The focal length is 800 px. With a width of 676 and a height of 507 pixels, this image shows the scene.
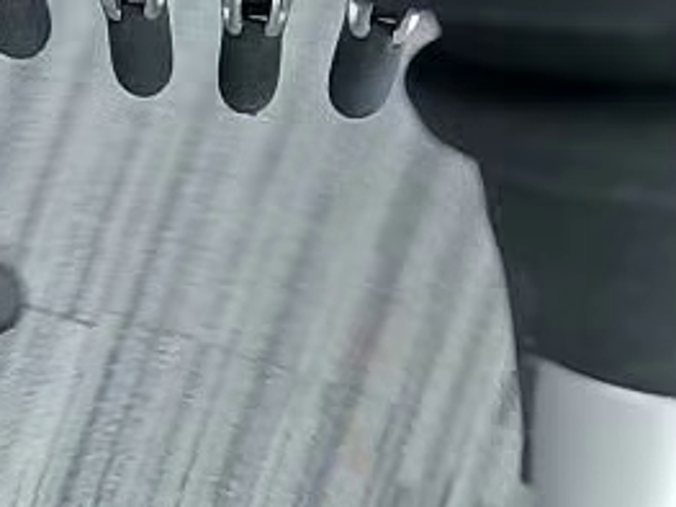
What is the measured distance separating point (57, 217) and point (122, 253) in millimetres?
51

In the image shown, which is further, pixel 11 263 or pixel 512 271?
pixel 11 263

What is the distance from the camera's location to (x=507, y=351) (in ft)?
2.28

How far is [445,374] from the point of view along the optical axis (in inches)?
26.39

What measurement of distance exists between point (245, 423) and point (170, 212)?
0.17 m

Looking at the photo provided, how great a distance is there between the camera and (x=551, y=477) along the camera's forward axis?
6.7cm

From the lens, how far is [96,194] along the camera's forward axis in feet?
1.77

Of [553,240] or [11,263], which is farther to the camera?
[11,263]

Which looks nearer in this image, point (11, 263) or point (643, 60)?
point (643, 60)

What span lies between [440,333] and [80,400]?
0.29 metres

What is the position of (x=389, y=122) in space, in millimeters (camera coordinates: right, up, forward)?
(36, 99, 634)

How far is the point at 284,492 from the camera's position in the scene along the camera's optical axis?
612mm

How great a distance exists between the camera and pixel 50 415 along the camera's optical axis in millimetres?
531

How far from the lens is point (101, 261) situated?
21.34 inches

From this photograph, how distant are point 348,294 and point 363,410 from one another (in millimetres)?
93

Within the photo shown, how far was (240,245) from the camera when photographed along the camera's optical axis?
0.59 m

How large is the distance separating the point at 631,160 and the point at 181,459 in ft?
1.84

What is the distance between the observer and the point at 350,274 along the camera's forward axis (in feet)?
2.06

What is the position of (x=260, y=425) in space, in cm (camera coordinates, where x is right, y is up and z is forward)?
(-5.8, -13.0, 60.0)

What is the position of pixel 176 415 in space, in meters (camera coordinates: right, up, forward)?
(-0.118, -0.119, 0.571)
